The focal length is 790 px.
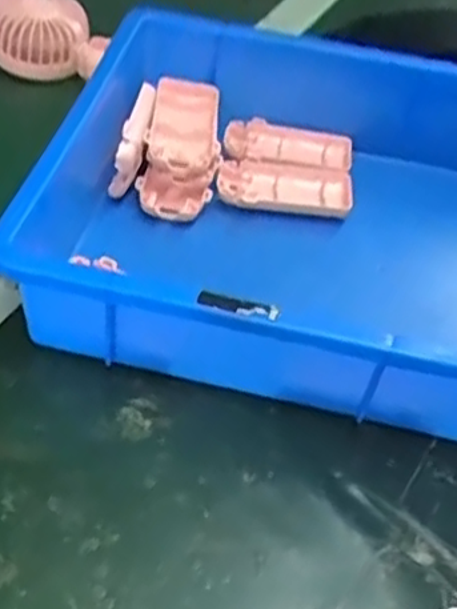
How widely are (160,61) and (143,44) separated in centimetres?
2.1

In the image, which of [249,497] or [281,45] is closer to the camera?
[249,497]

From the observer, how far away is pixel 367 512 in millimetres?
425

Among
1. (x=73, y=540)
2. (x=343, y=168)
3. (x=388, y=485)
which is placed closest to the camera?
(x=73, y=540)

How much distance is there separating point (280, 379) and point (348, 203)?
186 mm

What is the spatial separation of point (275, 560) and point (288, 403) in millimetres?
102

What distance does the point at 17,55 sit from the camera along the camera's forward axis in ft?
2.307

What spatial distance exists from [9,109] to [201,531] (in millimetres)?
453

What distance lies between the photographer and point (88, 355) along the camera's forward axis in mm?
470

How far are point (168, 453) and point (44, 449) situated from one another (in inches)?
2.74

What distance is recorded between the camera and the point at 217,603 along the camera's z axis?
379mm

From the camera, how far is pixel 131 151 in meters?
0.553

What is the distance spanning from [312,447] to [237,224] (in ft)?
0.647

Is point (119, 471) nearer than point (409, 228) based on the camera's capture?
Yes

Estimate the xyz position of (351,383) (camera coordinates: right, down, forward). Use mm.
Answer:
(67, 44, 438)

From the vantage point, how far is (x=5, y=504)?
0.401 metres

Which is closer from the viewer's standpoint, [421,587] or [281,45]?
[421,587]

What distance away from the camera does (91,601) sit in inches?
14.48

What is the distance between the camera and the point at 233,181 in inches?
23.73

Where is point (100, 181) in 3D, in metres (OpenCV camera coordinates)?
(-0.091, -0.084, 0.568)

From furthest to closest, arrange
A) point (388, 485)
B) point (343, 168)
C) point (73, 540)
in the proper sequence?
1. point (343, 168)
2. point (388, 485)
3. point (73, 540)

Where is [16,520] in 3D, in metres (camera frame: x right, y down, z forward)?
(-0.110, 0.112, 0.395)

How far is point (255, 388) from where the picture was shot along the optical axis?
0.463m
